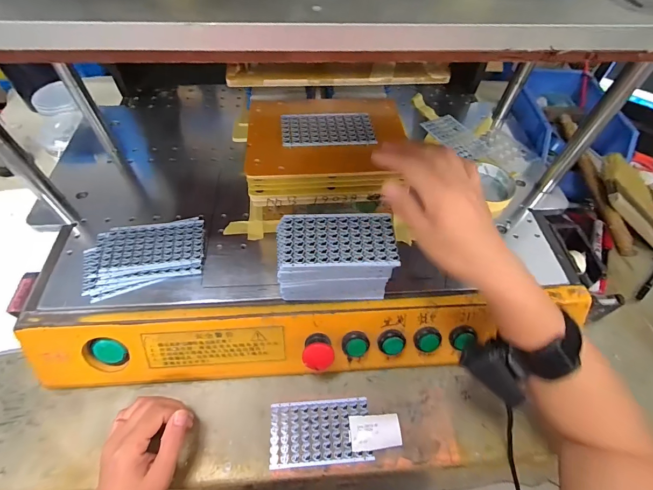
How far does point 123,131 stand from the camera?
0.61m

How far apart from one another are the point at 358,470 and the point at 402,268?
9.80 inches

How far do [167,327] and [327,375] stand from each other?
7.77 inches

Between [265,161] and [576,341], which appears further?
[265,161]

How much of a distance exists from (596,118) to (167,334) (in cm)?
56.2

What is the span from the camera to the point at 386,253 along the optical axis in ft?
1.10

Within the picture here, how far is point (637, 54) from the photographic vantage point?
247 mm

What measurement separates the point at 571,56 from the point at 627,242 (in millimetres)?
337

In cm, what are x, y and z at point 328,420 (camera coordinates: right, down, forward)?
(0.2, 20.4, 39.4)

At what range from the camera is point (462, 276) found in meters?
0.29

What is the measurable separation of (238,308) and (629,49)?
0.40 m

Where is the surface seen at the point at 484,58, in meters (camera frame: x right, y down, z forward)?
(0.114, -0.134, 0.243)

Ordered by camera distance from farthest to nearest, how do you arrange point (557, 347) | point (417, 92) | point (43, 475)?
point (417, 92), point (43, 475), point (557, 347)

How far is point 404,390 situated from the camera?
41.8 cm

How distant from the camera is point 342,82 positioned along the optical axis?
0.29 meters

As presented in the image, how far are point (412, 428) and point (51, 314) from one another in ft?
1.39

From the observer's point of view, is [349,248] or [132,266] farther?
[132,266]

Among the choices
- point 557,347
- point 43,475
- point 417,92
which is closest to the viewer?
point 557,347

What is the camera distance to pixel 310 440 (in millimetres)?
384

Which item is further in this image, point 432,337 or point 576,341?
point 432,337

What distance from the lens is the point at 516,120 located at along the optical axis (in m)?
0.60

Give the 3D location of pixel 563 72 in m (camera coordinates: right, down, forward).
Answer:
(0.453, -0.330, 0.647)

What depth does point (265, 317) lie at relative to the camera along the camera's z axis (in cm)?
37.8
